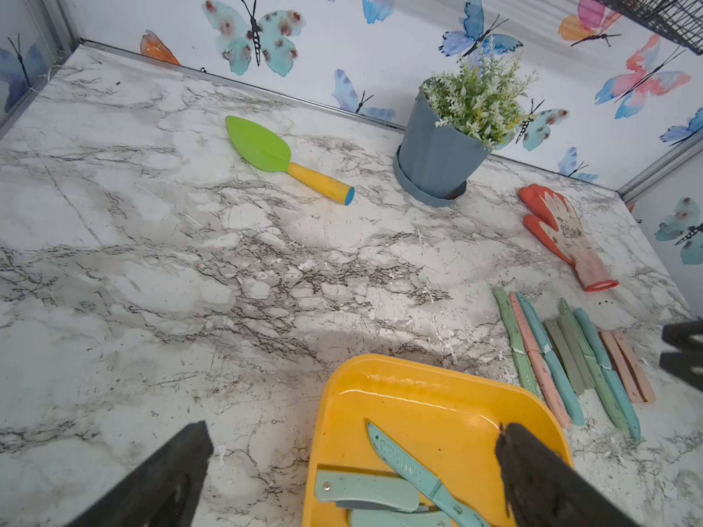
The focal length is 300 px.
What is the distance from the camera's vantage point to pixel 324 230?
15.75 inches

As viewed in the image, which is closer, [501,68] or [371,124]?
[501,68]

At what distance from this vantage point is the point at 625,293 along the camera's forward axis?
0.528m

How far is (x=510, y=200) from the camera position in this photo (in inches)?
22.39

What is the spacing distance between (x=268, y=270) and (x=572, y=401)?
399 mm

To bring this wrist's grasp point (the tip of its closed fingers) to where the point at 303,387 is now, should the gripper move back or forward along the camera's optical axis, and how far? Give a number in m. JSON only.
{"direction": "forward", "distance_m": 0.200}

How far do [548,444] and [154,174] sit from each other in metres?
0.508

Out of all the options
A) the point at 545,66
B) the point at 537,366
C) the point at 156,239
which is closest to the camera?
the point at 156,239

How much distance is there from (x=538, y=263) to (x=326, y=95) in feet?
1.528

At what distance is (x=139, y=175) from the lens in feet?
1.169

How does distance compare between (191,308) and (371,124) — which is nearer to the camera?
(191,308)

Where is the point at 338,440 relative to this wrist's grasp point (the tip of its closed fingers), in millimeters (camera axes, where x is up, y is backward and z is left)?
(-105, -182, 11)

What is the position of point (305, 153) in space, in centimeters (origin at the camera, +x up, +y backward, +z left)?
(16.1, -46.4, 7.2)

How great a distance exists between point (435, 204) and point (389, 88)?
235 millimetres

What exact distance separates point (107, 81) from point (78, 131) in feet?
0.338

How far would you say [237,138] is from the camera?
416 mm

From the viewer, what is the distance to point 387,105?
577 mm

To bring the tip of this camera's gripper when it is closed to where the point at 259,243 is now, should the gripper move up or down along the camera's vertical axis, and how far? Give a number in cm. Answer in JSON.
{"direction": "up", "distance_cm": 7.5}

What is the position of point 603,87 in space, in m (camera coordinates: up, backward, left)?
(0.309, -0.564, -0.472)

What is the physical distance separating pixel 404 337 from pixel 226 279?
8.45 inches

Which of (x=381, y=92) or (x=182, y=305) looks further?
(x=381, y=92)

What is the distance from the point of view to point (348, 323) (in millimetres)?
343

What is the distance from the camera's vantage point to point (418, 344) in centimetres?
35.6

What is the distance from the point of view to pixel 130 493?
0.212 ft

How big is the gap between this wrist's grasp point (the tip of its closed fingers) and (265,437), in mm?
209

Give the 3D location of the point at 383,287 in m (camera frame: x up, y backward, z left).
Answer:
(-0.030, -0.382, -0.041)

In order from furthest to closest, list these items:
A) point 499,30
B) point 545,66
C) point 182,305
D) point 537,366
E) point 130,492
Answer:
1. point 545,66
2. point 499,30
3. point 537,366
4. point 182,305
5. point 130,492
